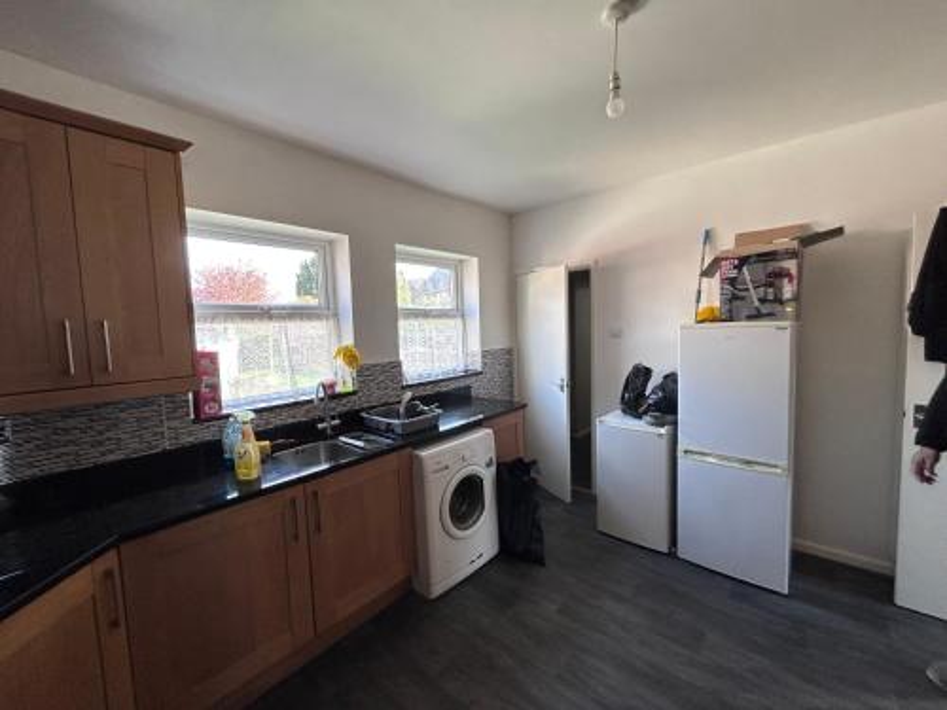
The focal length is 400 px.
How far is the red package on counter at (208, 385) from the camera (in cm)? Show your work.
Endpoints: (208, 350), (207, 420)
True size ~ 32.4 cm
Size in the image = sqrt((208 - 207)**2 + (420 - 350)**2) = 70 px
Depth = focal length * true size / size in the image = 400 * 32.4 / 70 = 185.1 cm
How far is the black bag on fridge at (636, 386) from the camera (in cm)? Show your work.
Endpoints: (641, 362), (630, 416)
True size ~ 36.6 cm
Size in the image = sqrt((641 - 630)**2 + (416 - 362)**2) = 55 px
Depth = focal length * true size / size in the image = 400 * 36.6 / 55 = 266.2 cm
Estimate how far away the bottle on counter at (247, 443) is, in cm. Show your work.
Endpoints: (247, 413), (247, 482)
True size ~ 27.8 cm
Size in the image = 482 - 413 = 69 px
Depth = focal length * true size / size in the image = 400 * 27.8 / 69 = 161.2 cm
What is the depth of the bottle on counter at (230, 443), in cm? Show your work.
Endpoints: (235, 414), (226, 464)
True size ~ 22.7 cm
Size in the image = sqrt((235 - 226)**2 + (464 - 414)**2) = 51 px
Depth = focal length * true size / size in the image = 400 * 22.7 / 51 = 178.0 cm
